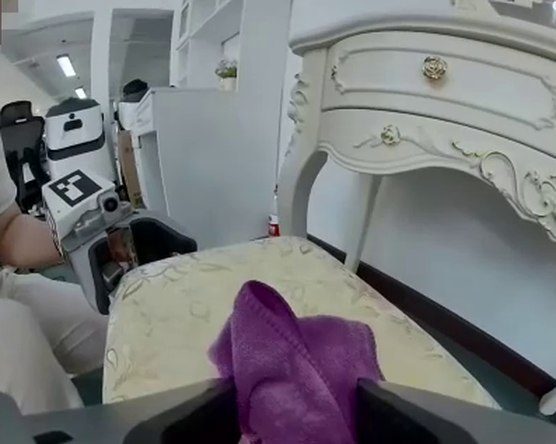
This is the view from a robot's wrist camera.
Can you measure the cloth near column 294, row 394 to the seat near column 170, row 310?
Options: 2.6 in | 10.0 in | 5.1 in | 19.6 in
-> 5.1 in
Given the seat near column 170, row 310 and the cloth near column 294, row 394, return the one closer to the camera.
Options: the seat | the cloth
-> the cloth
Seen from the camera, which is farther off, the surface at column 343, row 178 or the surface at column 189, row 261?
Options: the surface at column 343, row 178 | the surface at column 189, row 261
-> the surface at column 343, row 178
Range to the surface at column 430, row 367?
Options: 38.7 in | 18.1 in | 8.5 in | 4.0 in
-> 4.0 in
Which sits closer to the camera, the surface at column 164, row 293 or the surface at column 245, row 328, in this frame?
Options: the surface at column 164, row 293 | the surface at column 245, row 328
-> the surface at column 245, row 328
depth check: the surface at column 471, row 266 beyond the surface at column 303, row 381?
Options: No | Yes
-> Yes
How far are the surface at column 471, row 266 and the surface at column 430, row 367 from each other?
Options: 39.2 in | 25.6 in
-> 25.6 in
